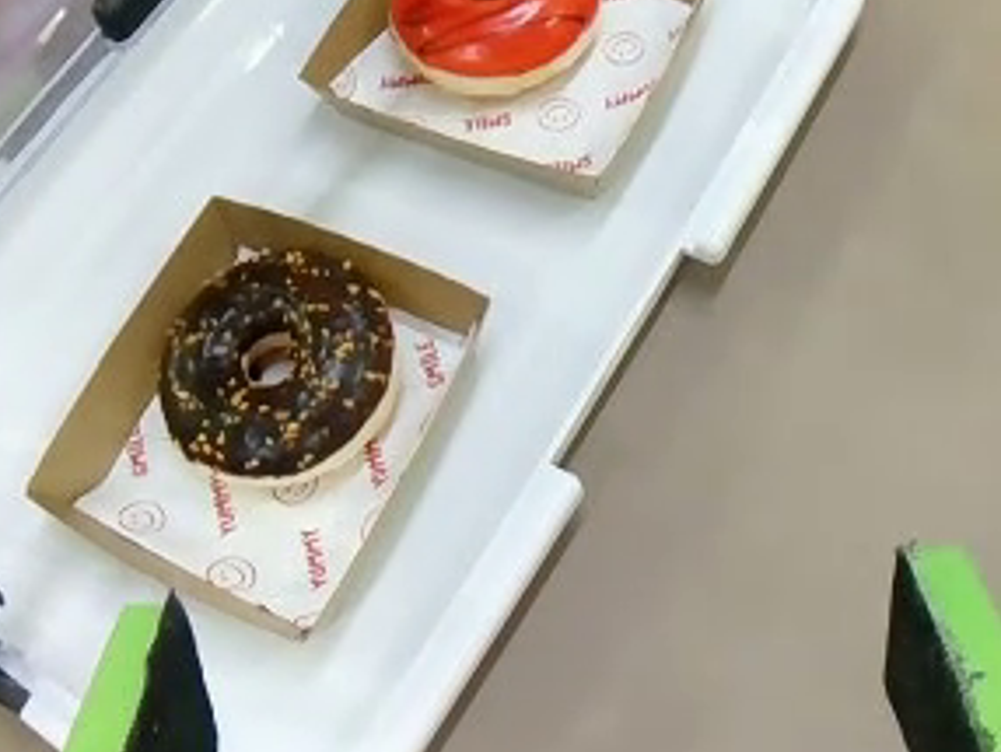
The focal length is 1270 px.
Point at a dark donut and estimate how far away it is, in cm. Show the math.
Pixel: (295, 309)
Endpoints: (187, 456), (362, 280)
Apparent size = sqrt((362 - 187)^2 + (456 - 280)^2) = 248 px
Actual size: about 9.3 cm
Depth = focal length * actual size / apparent size = 1270 * 9.3 / 248 = 47.6 cm
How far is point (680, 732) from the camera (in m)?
0.404
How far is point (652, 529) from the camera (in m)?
0.442
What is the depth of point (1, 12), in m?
0.369
